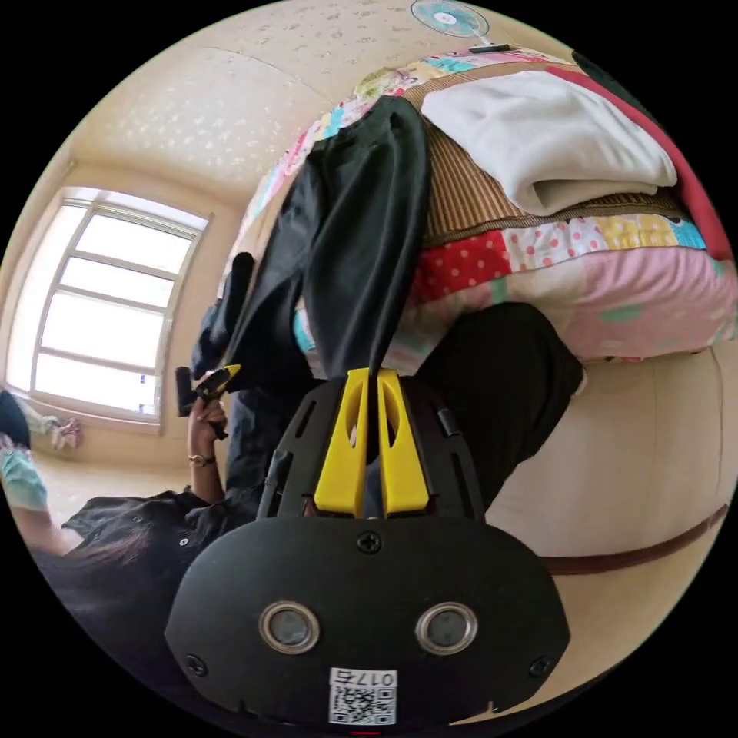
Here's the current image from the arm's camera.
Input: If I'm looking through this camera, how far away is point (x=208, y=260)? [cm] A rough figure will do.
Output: Its depth is about 128 cm.
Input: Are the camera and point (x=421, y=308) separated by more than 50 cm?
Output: no
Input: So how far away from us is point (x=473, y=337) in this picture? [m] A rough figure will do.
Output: It's roughly 0.16 m from the lens.
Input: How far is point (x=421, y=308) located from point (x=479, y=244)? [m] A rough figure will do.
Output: roughly 0.08 m
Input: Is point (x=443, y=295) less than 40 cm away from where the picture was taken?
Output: yes
